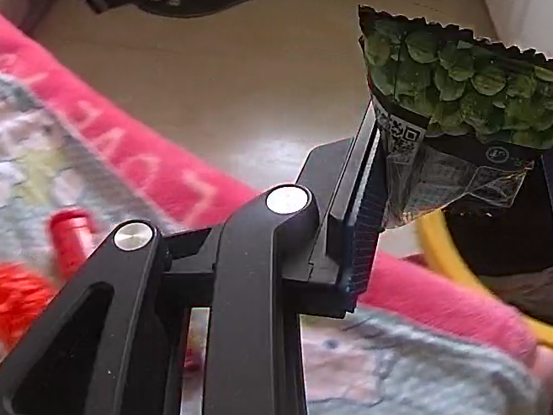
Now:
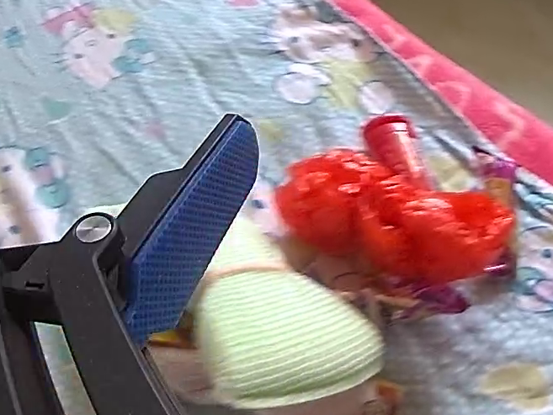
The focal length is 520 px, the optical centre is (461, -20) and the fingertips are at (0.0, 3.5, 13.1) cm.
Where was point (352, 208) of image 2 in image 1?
[10, 326]
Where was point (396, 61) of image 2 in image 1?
[80, 144]
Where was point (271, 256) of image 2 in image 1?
out of view
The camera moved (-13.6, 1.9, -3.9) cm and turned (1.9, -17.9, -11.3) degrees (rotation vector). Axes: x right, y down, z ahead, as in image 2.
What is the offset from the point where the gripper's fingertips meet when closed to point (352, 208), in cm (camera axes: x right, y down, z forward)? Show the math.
Same point in image 1: (10, 326)
Lens distortion: too large to triangulate
Depth by eye ≈ 22.0 cm
Right of the camera ≈ -5.0 cm
Down from the camera ≈ 10.5 cm
From the fingertips = (right, down, depth) - fingertips = (-5.0, 10.5, 22.0) - (0.0, 3.5, 13.1) = (-5.0, 7.0, 8.9) cm
Would closing now pinch that exact spot? no
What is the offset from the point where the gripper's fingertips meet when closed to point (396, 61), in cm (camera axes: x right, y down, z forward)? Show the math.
Same point in image 1: (80, 144)
Lens distortion: too large to triangulate
Depth by eye ≈ 38.3 cm
Right of the camera ≈ -4.9 cm
Down from the camera ≈ 6.1 cm
From the fingertips = (right, down, depth) - fingertips = (-4.9, 6.1, 38.3) - (0.0, 3.5, 13.1) = (-4.9, 2.6, 25.2) cm
Would closing now pinch that exact spot? no
